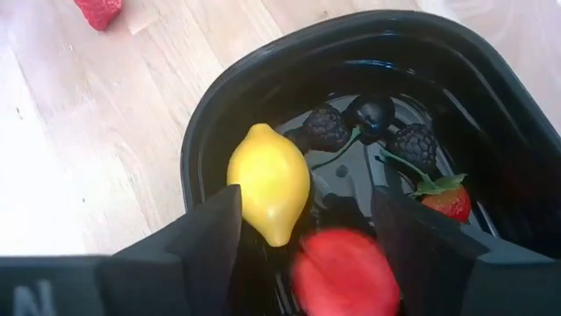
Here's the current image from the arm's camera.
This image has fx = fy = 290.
Input: How far is the red fruit near (450, 202) from the end of the gripper fingers?
Output: around 0.080 metres
